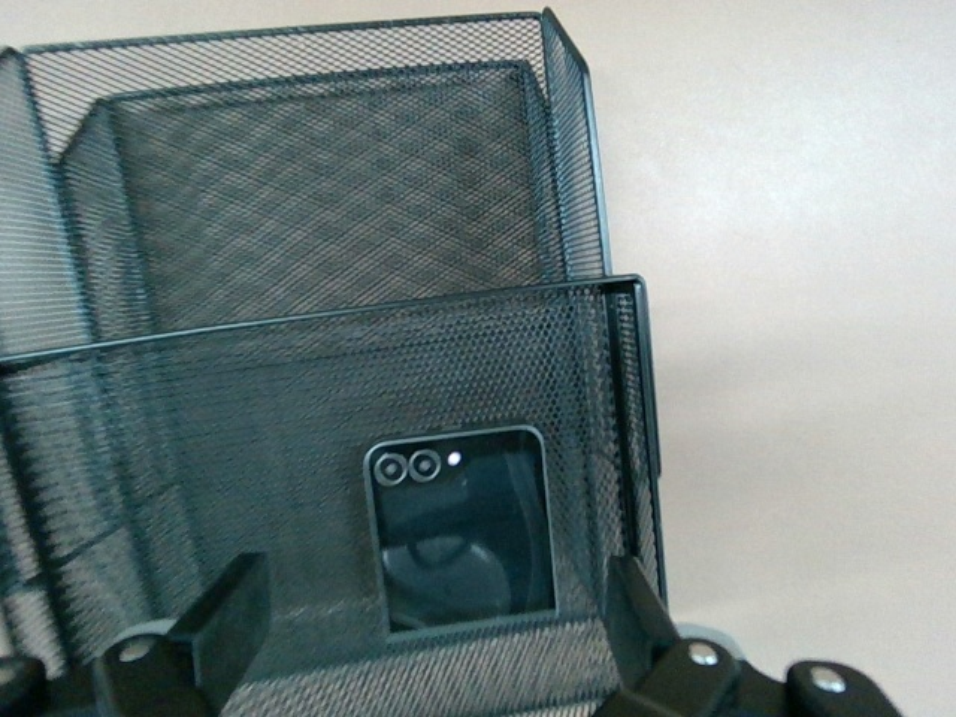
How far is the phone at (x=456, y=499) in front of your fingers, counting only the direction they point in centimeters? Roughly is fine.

7 cm.

